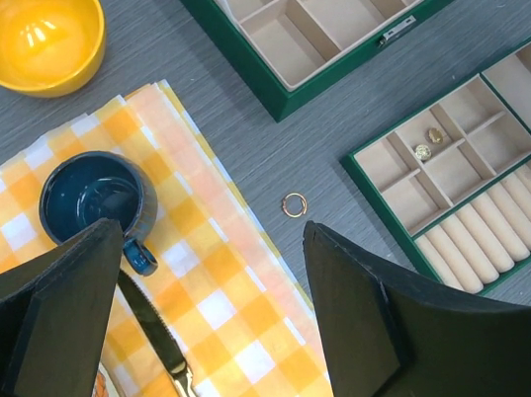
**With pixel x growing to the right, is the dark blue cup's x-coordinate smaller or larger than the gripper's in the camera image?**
smaller

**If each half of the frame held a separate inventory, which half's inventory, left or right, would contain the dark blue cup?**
left

